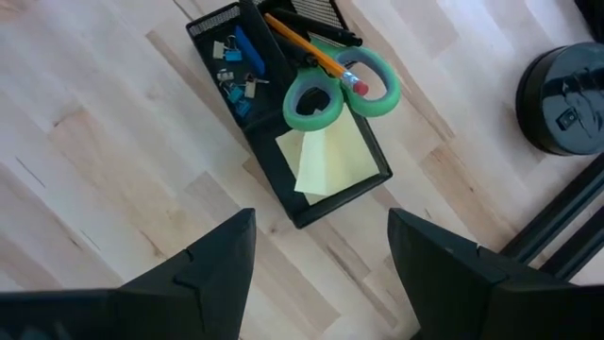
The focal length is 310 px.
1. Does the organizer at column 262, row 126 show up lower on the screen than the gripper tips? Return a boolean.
False
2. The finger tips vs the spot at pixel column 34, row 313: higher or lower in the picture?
Higher
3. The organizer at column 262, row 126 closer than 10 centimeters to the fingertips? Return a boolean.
False
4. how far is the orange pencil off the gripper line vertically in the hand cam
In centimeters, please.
4.5 up
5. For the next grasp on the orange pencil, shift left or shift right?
right
